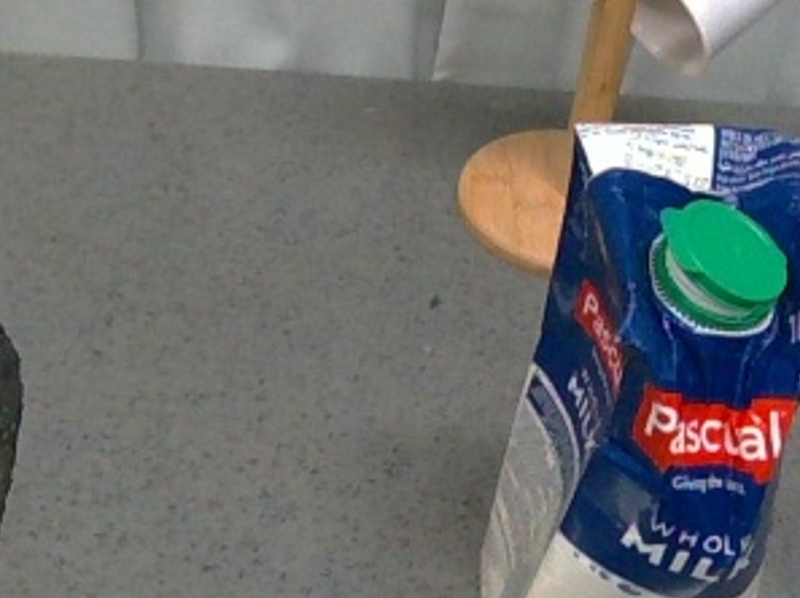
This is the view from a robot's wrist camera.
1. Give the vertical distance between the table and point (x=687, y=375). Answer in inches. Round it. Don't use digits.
seven inches
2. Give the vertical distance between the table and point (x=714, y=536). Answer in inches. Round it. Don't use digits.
five inches
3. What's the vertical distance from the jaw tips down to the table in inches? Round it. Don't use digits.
eleven inches
